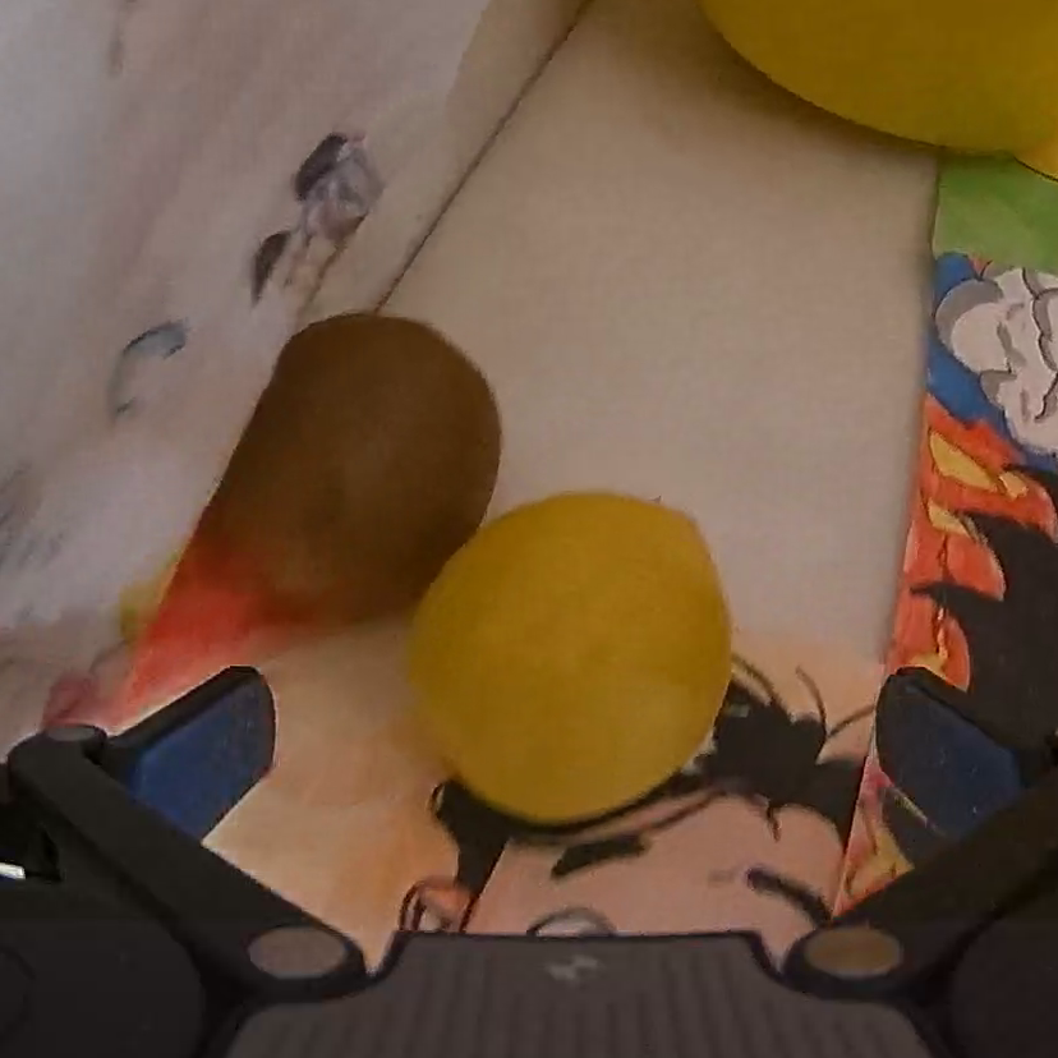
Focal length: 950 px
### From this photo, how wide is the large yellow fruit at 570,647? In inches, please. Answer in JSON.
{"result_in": 2.2}

